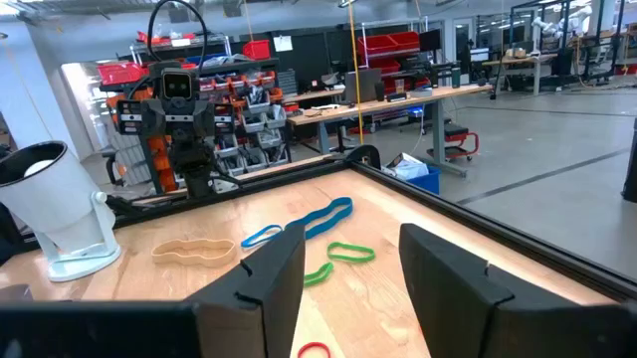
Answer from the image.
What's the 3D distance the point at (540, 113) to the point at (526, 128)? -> Going straight from the point at (540, 113) to the point at (526, 128) covers 0.87 m.
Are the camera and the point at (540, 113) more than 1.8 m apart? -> yes
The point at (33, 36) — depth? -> The distance between the camera and the point at (33, 36) comes out to 4.50 m.
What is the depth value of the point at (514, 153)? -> The distance between the lens and the point at (514, 153) is 3.28 m.
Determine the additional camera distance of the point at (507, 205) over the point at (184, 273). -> The point at (507, 205) is more remote from the camera than the point at (184, 273) by 1.83 m.
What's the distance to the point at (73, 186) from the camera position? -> The distance from the camera to the point at (73, 186) is 0.47 m.
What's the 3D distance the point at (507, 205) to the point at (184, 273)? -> The actual distance between the point at (507, 205) and the point at (184, 273) is close to 2.38 m.
